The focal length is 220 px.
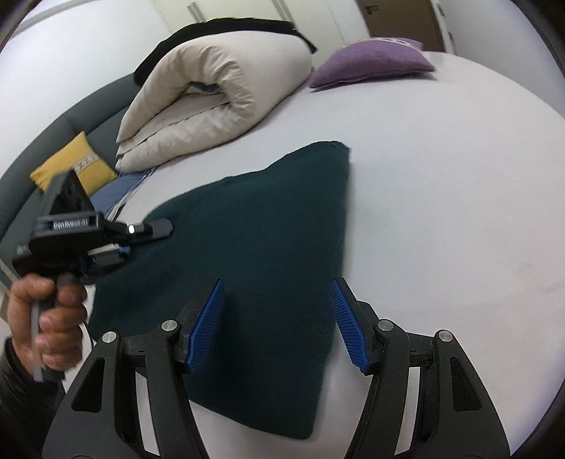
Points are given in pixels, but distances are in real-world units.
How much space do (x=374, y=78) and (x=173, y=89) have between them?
61.1 centimetres

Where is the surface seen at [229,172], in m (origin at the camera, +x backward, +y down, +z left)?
(-0.426, -0.112, 0.100)

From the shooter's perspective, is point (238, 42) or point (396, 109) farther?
point (238, 42)

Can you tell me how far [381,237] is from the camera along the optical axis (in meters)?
0.197

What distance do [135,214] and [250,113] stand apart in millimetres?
426

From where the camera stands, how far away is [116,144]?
1030 millimetres

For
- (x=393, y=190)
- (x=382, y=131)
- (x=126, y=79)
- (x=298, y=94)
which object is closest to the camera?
(x=393, y=190)

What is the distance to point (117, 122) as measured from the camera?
104.7 cm

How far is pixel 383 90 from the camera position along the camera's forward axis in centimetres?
44.6

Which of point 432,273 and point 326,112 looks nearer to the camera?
point 432,273

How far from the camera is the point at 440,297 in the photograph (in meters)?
0.134

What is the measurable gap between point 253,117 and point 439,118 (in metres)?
0.416

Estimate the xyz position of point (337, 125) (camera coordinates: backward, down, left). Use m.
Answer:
(-0.394, -0.206, -0.116)

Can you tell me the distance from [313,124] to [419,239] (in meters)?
0.361

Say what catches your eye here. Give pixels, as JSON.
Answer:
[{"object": "dark green knit garment", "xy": [261, 254]}]

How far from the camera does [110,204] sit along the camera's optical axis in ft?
2.269

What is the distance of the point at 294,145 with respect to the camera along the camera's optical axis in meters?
0.398

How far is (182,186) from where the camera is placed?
0.497 metres
